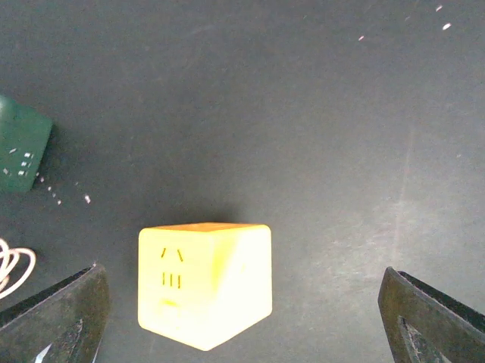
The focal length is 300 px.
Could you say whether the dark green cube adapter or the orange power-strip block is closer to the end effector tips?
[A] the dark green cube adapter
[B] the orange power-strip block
[B]

